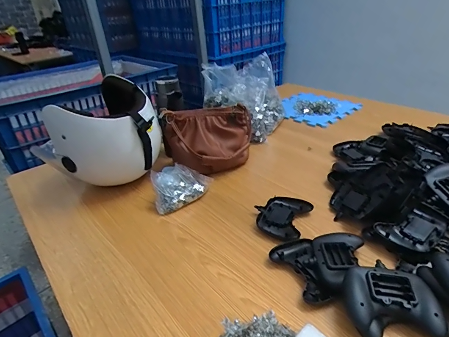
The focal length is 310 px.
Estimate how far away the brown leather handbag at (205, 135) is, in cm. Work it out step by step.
Edges: (163, 139), (250, 139)
Actual size ≈ 22.9 cm
Size in the image = 250 - 163 = 87 px
Depth = focal length * actual size / size in the image = 310 * 22.9 / 87 = 81.6 cm
